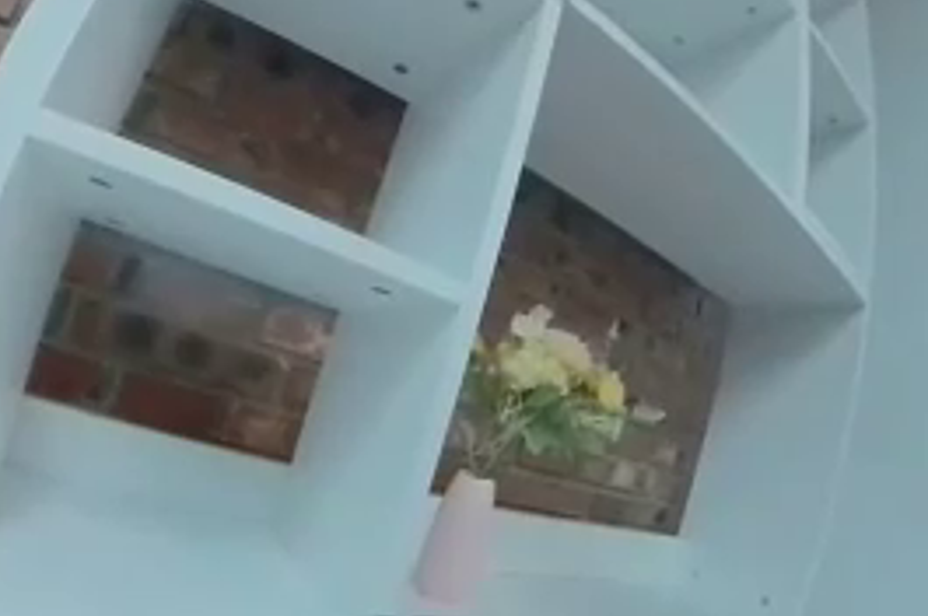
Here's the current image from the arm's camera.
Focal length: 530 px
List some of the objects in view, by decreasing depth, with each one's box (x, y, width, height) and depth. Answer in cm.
- yellow flower bouquet: [462, 308, 200, 172], 50.0 cm
- pink vase: [413, 472, 84, 137], 47.7 cm

